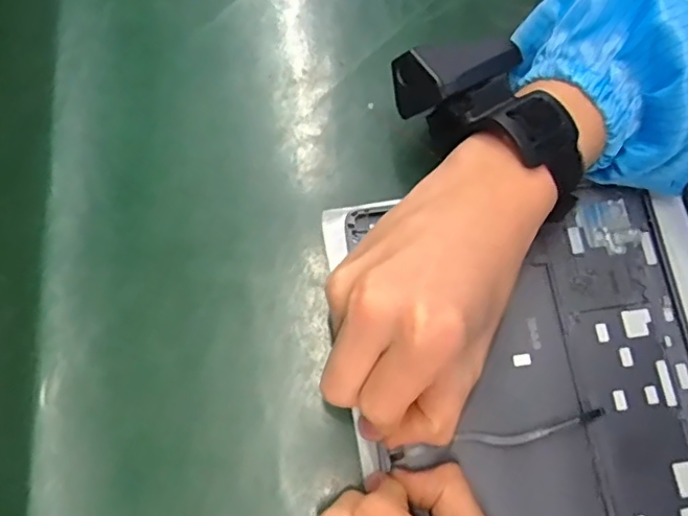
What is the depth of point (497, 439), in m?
0.296
